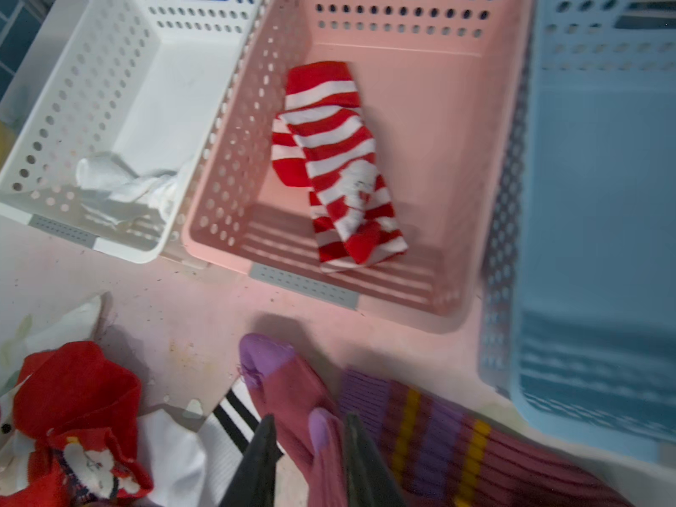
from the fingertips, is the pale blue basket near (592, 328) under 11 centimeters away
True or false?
False.

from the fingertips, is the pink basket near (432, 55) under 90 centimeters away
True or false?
True.

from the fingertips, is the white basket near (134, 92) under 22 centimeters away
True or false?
False.

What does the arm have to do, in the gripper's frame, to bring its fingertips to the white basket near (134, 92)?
21.9 centimeters to the left, 10.7 centimeters up and 35.3 centimeters forward.

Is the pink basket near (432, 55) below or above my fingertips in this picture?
Above.

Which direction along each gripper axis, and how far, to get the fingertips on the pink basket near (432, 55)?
14.1 centimeters to the right, 13.8 centimeters up and 31.3 centimeters forward.

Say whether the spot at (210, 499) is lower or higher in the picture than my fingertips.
Lower.

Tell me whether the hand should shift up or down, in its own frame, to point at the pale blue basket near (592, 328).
Down.

